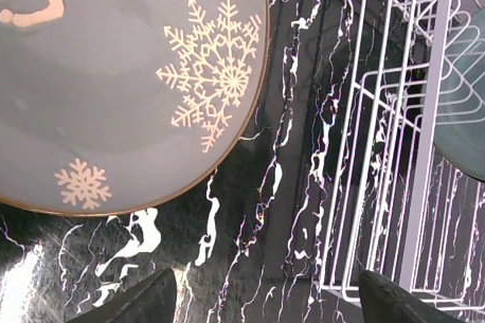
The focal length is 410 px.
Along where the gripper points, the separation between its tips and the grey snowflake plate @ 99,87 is 10.3 cm.
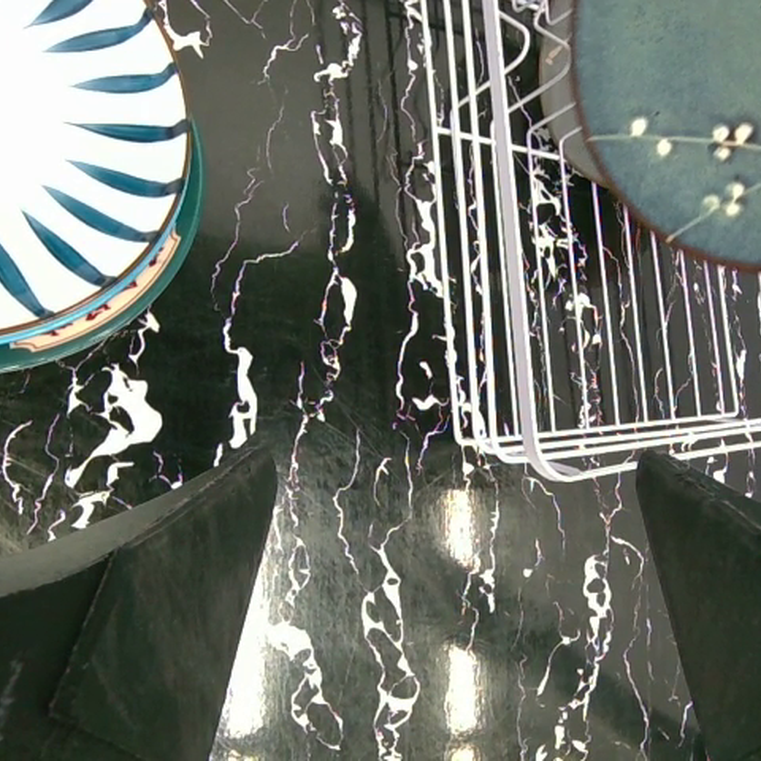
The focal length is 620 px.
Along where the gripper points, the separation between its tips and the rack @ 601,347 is 24.1 cm.
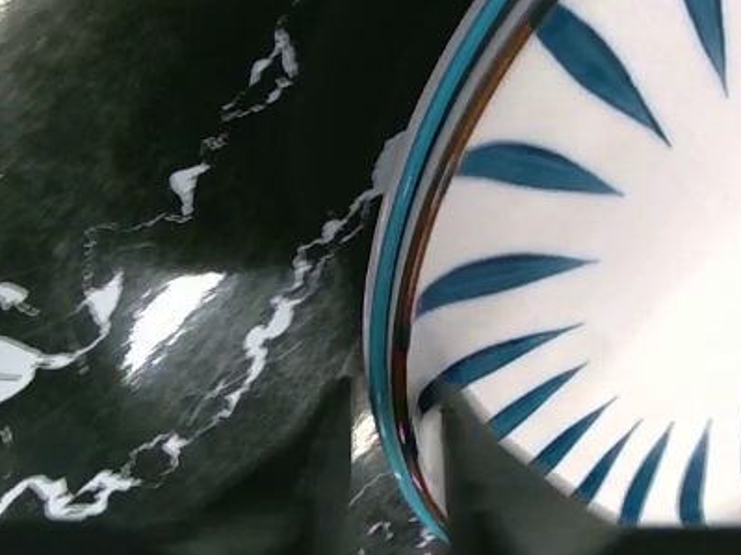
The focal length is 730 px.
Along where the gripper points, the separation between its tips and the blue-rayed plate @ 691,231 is 3.9 cm.
